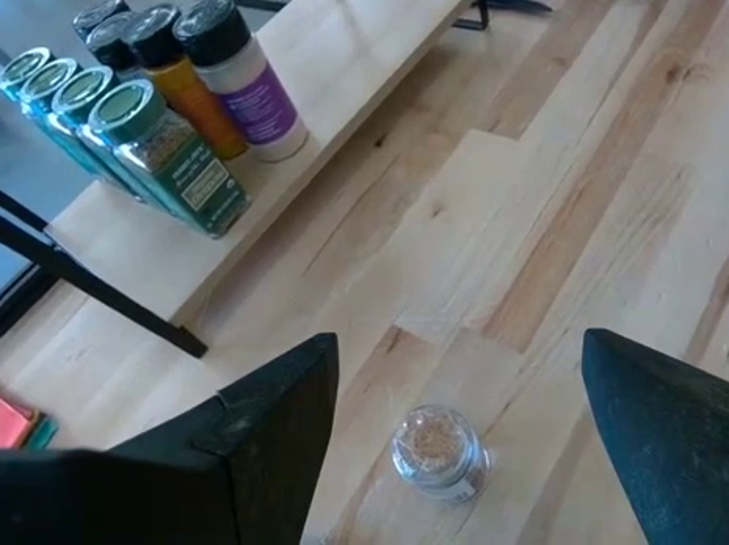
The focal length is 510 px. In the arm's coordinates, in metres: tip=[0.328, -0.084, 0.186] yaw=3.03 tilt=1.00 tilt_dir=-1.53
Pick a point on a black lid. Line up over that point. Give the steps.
Black lid: pixel (210, 28)
Spot straight below the gripper: (517, 520)
Offset right in the image ≈ -0.143 m
Offset up in the image ≈ 0.256 m
Image right, in the arm's axes = (cos(yaw), sin(yaw)) = (cos(3.03), sin(3.03)) = (-0.994, 0.111)
Image up, in the arm's axes = (-sin(yaw), cos(yaw)) = (-0.111, -0.994)
Move = offset right × image right + offset up × image up = -0.143 × (-0.994, 0.111) + 0.256 × (-0.111, -0.994) = (0.114, -0.270) m
Target = tip + move = (0.328, -0.084) + (0.114, -0.270) = (0.442, -0.354) m
Distance to move = √(0.114² + (-0.270)²) = 0.293 m
Lined up before the move (within 0.02 m)? 0.293 ≥ 0.02, so no
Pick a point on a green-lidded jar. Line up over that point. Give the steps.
Green-lidded jar: pixel (159, 146)
Spot straight below the gripper: (517, 520)
Offset right in the image ≈ -0.182 m
Offset up in the image ≈ 0.192 m
Image right, in the arm's axes = (cos(yaw), sin(yaw)) = (cos(3.03), sin(3.03)) = (-0.994, 0.111)
Image up, in the arm's axes = (-sin(yaw), cos(yaw)) = (-0.111, -0.994)
Move = offset right × image right + offset up × image up = -0.182 × (-0.994, 0.111) + 0.192 × (-0.111, -0.994) = (0.160, -0.211) m
Target = tip + move = (0.328, -0.084) + (0.160, -0.211) = (0.488, -0.295) m
Distance to move = √(0.160² + (-0.211)²) = 0.265 m
Lined up before the move (within 0.02 m)? 0.265 ≥ 0.02, so no
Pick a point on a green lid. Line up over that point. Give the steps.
Green lid: pixel (127, 113)
Spot straight below the gripper: (517, 520)
Offset right in the image ≈ -0.186 m
Offset up in the image ≈ 0.196 m
Image right, in the arm's axes = (cos(yaw), sin(yaw)) = (cos(3.03), sin(3.03)) = (-0.994, 0.111)
Image up, in the arm's axes = (-sin(yaw), cos(yaw)) = (-0.111, -0.994)
Move = offset right × image right + offset up × image up = -0.186 × (-0.994, 0.111) + 0.196 × (-0.111, -0.994) = (0.163, -0.215) m
Target = tip + move = (0.328, -0.084) + (0.163, -0.215) = (0.491, -0.299) m
Distance to move = √(0.163² + (-0.215)²) = 0.270 m
Lined up before the move (within 0.02 m)? 0.270 ≥ 0.02, so no
